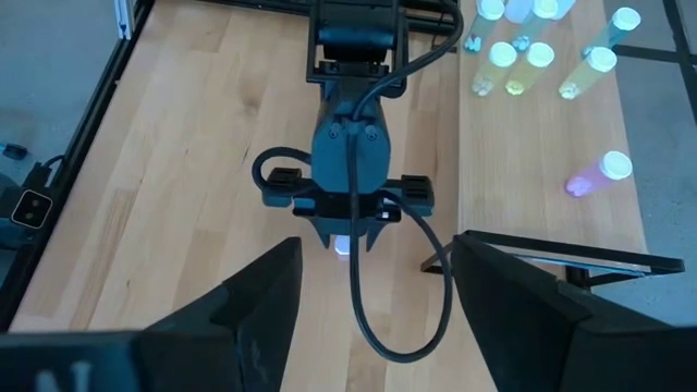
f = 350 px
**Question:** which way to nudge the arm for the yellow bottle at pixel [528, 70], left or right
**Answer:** Right.

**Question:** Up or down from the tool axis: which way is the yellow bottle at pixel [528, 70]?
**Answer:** Up.

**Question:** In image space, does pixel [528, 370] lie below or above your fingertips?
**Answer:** Below.

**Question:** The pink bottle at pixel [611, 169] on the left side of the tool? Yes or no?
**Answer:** No.

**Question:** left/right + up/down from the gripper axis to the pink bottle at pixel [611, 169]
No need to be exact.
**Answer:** Right: 0.23 m, down: 0.03 m.

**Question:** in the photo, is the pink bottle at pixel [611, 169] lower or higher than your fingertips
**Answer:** Higher.

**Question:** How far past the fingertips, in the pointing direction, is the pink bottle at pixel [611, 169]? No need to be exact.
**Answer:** 0.21 m.

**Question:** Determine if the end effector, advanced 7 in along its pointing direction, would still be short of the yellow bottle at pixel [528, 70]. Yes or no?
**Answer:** Yes.

